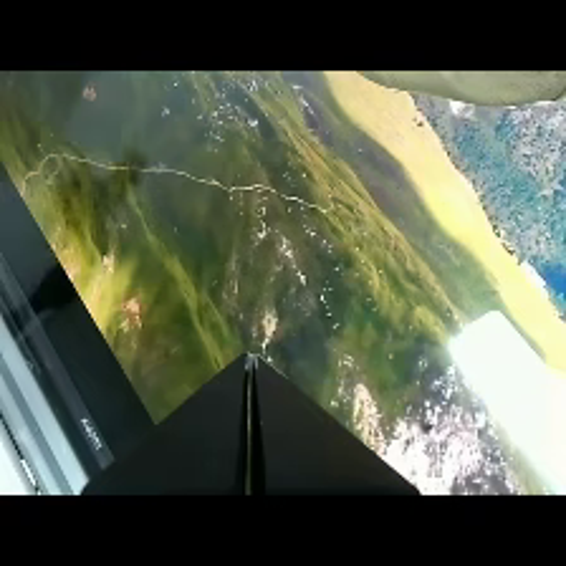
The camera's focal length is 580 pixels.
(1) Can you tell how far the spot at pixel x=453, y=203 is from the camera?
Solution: Around 49.6 cm
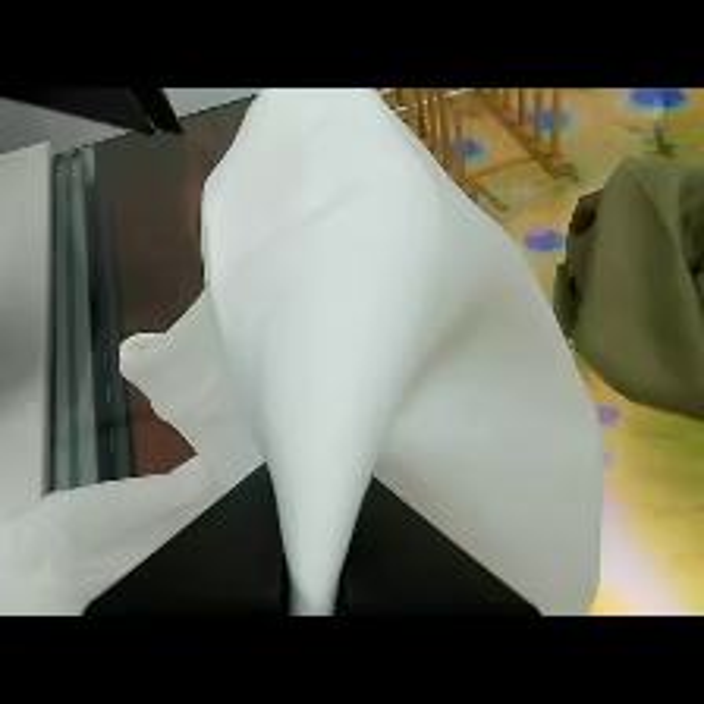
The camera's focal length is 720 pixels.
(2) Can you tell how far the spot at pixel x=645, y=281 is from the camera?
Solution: Around 52.1 cm
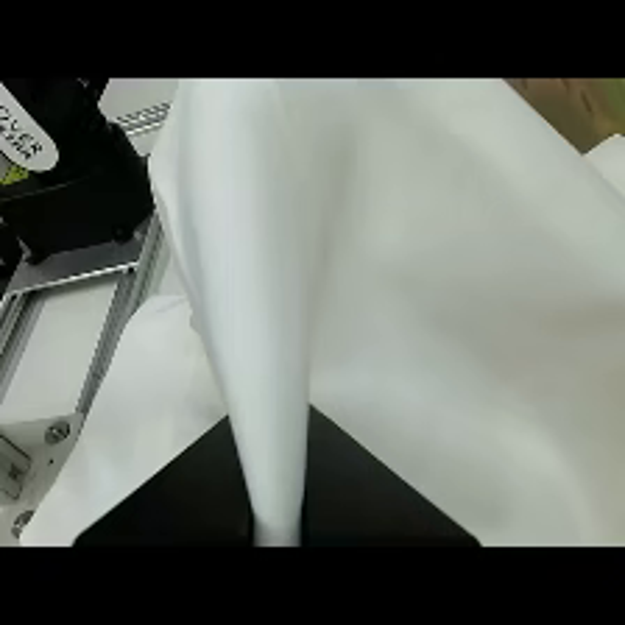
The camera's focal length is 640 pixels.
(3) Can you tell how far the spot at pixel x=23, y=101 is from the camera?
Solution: Around 53.6 cm
